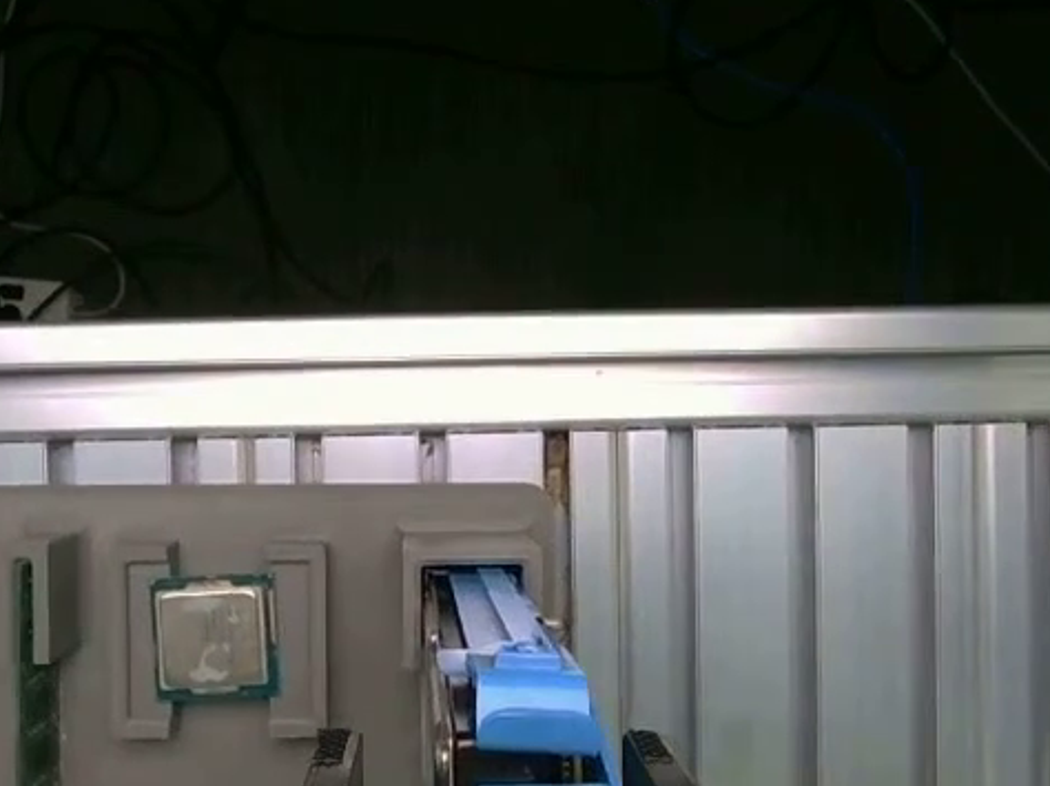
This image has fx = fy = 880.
Question: Which side, left or right, should the arm veer to avoid clipping the fixture tray @ (337, 550)?
1) left 2) right
Answer: 2

Question: Is the processor chip @ (213, 643)'s pixel x-coordinate less than half the image width?
1) yes 2) no
Answer: 1

Question: If columns are counted from the image's right edge, is the disk's column number minus the processor chip @ (213, 643)'s positive or negative?
1) negative 2) positive
Answer: 1

